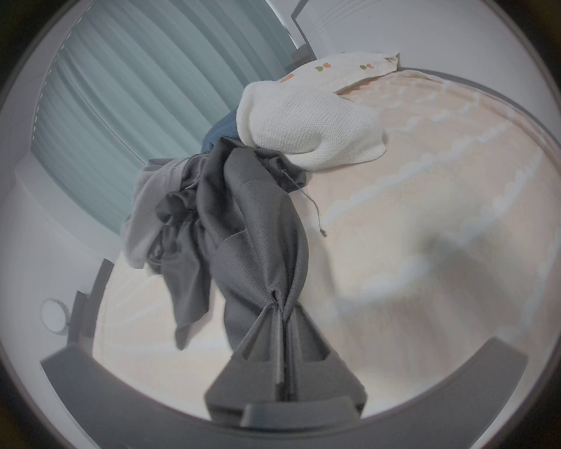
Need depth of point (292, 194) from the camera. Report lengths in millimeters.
about 177 mm
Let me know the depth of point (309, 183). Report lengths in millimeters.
about 174 mm
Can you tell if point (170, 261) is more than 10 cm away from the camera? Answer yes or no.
yes
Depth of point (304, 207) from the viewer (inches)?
about 6.2 in
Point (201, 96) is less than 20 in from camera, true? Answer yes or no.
no
